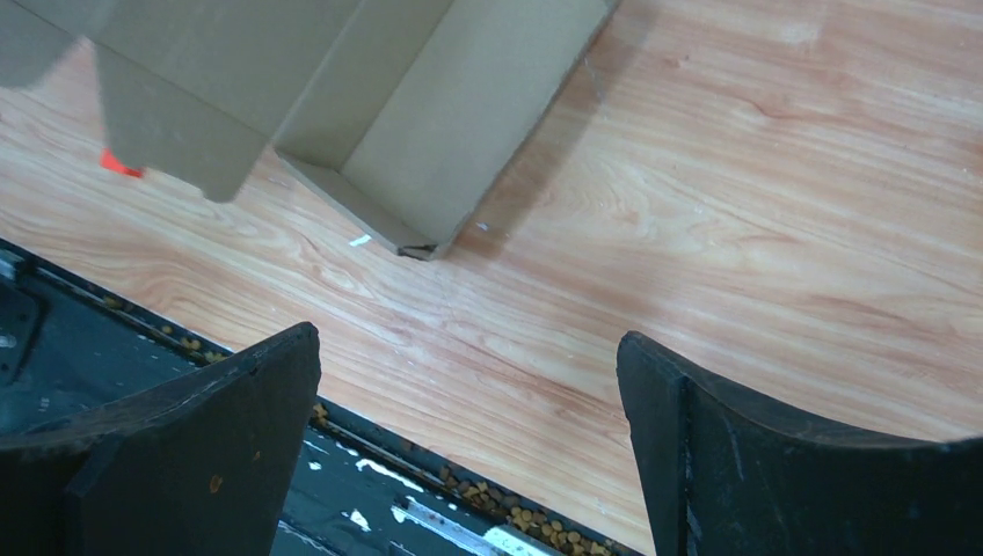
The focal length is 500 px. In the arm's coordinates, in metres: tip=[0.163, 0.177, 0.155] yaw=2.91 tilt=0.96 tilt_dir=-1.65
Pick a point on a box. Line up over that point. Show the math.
Box: pixel (394, 92)
Going straight down, the gripper lands at: (530, 322)
Gap right in the picture ≈ -0.084 m
Gap up in the picture ≈ 0.144 m
Picture right, in the arm's axes = (cos(yaw), sin(yaw)) = (cos(2.91), sin(2.91)) = (-0.973, 0.230)
Picture up, in the arm's axes = (-sin(yaw), cos(yaw)) = (-0.230, -0.973)
Move = gap right · picture right + gap up · picture up = -0.084 · (-0.973, 0.230) + 0.144 · (-0.230, -0.973) = (0.049, -0.159) m
Goal = tip + move = (0.163, 0.177) + (0.049, -0.159) = (0.212, 0.018) m
Distance to move = √(0.049² + (-0.159)²) = 0.166 m
Lined up to begin with (within 0.02 m)? 0.166 ≥ 0.02, so no
